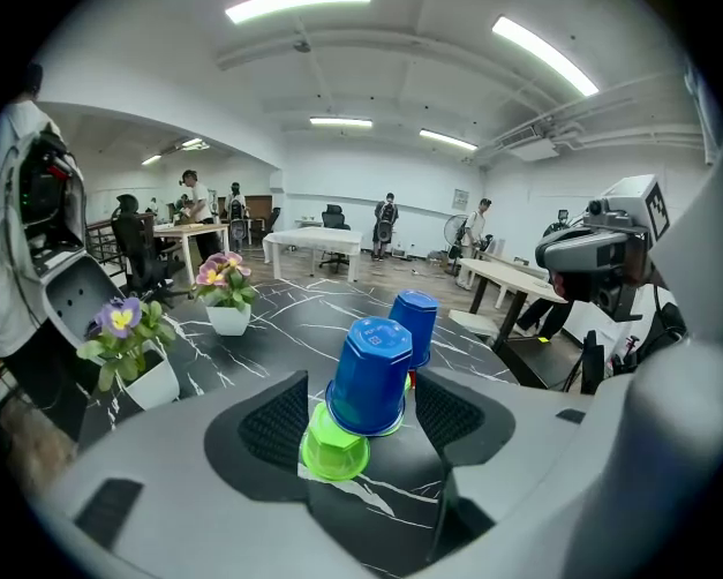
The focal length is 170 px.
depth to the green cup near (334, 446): 0.11m.
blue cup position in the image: (371, 377)
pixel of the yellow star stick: No yellow star stick visible.
